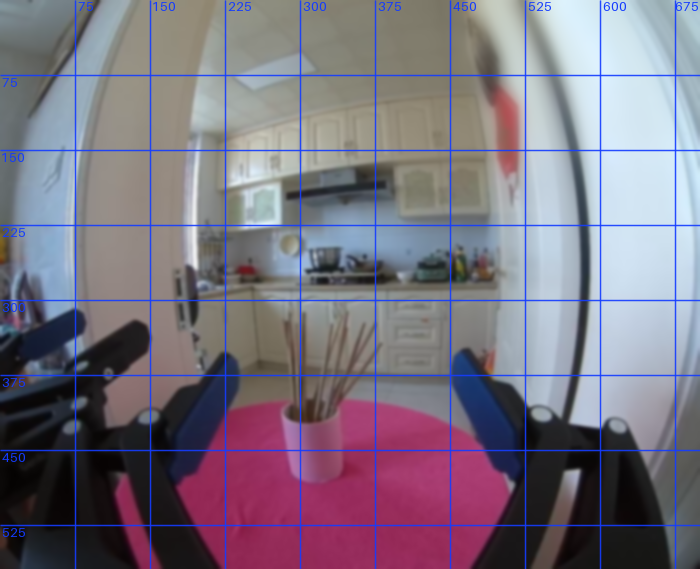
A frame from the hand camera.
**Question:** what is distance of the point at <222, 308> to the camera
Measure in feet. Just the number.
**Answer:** 6.8

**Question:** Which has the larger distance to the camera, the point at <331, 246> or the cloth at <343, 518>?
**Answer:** point at <331, 246>

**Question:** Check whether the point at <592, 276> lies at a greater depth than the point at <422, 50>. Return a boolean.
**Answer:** false

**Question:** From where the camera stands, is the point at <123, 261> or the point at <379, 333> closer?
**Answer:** point at <123, 261>

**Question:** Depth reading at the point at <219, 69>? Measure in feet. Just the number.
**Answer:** 4.8

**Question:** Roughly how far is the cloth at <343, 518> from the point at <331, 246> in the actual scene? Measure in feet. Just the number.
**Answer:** 8.1

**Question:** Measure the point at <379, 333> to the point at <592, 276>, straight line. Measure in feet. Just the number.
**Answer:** 6.1

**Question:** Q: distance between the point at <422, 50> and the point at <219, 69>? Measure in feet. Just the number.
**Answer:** 4.2

